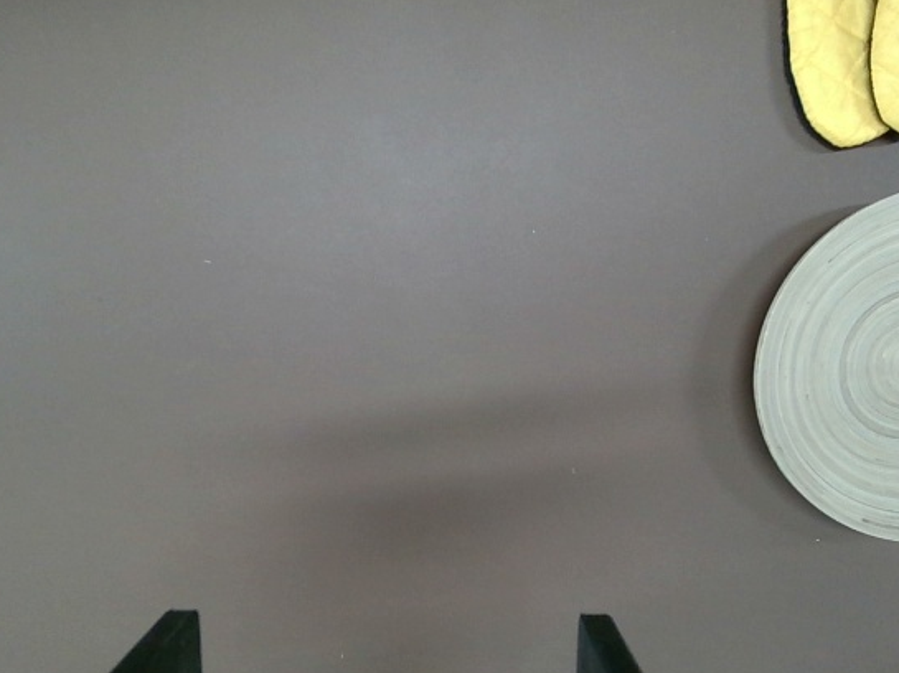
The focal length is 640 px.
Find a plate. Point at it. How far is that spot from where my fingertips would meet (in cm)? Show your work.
Where the fingertips would meet: pixel (392, 626), depth ≈ 16.4 cm
Plate: pixel (850, 345), depth ≈ 53.2 cm
Forward = object depth − fingertip depth = 53.2 − 16.4 = 36.8 cm
Right of the fingertips ≈ 36.1 cm
Down from the fingertips ≈ -9.5 cm
Total distance = √(forward² + right² + down²) = √(36.8² + 36.1² + (-9.5)²) = 52.4 cm
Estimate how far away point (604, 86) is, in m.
0.52
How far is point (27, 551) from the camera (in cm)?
58.7
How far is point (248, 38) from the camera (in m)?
0.51
